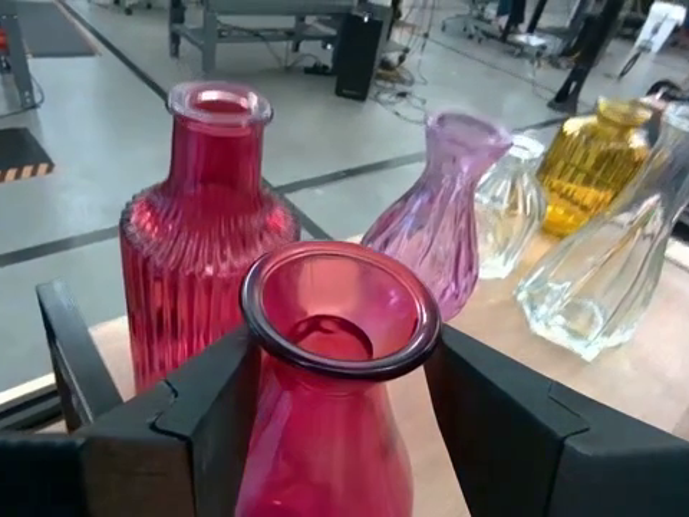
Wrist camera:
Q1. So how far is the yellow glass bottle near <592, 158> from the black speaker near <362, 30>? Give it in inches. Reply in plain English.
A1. The distance is about 130.6 in.

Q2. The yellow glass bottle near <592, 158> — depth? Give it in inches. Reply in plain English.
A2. 12.6 in from the camera.

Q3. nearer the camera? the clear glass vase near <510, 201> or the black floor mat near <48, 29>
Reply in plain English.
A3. That would be the clear glass vase.

